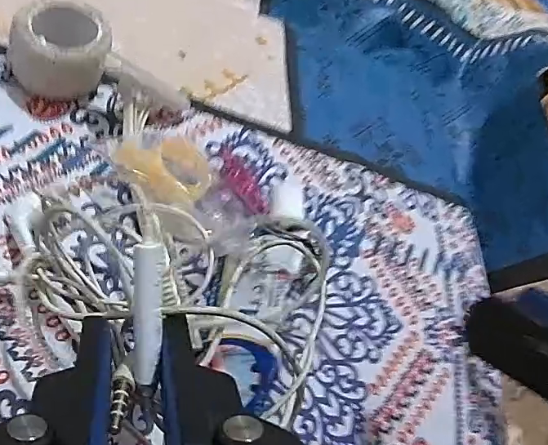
Prompt: Roughly how much farther back than the surface at (60,234) is the surface at (367,418)?
Response: Roughly 2.7 cm farther from the camera.

Prompt: Roughly how much farther back than the surface at (7,280) is the surface at (153,128)?
Response: Roughly 5.2 cm farther from the camera.

Prompt: Roughly how much farther back than the surface at (130,175) is the surface at (465,20)?
Response: Roughly 22.4 cm farther from the camera.

Prompt: What's the depth of the surface at (64,359) in this frame?
Response: That's 13.2 cm.

Prompt: how far apart the surface at (465,20) and the surface at (130,175)
Response: I'd say 35.1 cm.

Prompt: What distance separates the surface at (7,280) from the surface at (60,234)?
Response: 2.3 cm or so.

Prompt: What distance separates the surface at (64,359) from the surface at (153,128)?
Response: 9.4 cm or so.

